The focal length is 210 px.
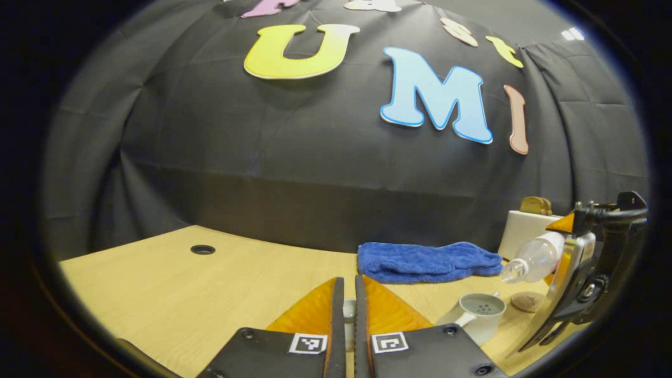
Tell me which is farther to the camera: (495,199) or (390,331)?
(495,199)

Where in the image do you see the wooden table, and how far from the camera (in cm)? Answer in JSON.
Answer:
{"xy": [192, 293], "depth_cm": 20.1}

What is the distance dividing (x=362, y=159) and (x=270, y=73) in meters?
0.380

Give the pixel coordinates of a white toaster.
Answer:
[528, 228]

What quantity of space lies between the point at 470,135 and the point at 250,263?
690mm

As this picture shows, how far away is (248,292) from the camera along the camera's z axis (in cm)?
25.4

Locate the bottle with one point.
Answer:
[534, 259]

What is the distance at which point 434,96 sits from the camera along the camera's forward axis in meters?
0.494

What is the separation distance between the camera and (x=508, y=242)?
0.439 m

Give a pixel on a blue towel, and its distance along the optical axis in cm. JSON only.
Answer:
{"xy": [428, 260], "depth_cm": 40.3}

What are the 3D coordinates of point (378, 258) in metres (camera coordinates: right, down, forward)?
(0.093, 0.176, 0.419)

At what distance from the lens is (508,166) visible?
507 mm

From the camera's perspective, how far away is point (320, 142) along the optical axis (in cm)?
49.7

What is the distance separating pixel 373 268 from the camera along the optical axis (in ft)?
1.204

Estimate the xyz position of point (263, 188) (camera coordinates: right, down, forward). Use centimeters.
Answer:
(-18.6, -0.3, 49.9)

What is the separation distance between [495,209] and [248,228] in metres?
0.766

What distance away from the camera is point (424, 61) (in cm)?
49.4

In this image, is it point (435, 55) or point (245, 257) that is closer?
point (245, 257)

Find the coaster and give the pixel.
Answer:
(528, 301)

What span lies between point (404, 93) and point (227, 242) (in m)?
0.657

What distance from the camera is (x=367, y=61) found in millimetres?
493

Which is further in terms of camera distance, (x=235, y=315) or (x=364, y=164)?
(x=364, y=164)

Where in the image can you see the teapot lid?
[349, 315]
